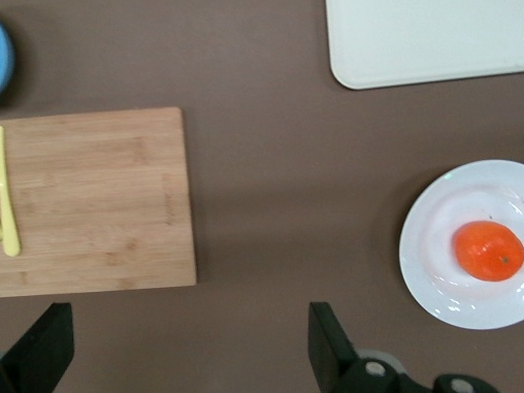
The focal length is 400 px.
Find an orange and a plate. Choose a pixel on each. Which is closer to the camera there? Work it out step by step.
Orange: pixel (490, 251), depth ≈ 47.9 cm
Plate: pixel (429, 269), depth ≈ 53.1 cm
Compare the depths: 47.9 < 53.1
Closer: orange
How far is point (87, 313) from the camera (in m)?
0.551
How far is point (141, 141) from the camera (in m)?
0.509
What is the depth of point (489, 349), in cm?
55.3
